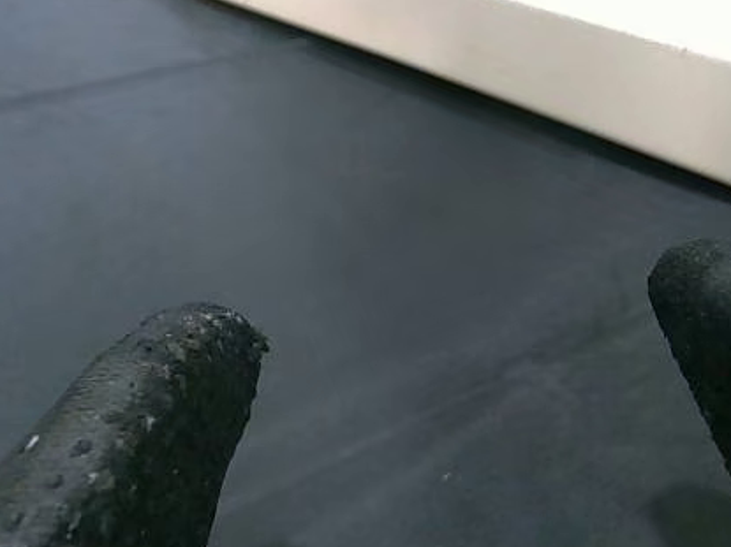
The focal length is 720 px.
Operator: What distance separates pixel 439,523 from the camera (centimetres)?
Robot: 13.8 centimetres
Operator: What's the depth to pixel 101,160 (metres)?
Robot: 0.249 metres
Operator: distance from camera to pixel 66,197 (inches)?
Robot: 9.2 inches
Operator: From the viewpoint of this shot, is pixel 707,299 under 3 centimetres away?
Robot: No
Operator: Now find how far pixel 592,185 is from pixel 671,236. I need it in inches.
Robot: 1.3 inches
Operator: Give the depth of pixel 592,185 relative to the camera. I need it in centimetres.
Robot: 22.2 centimetres
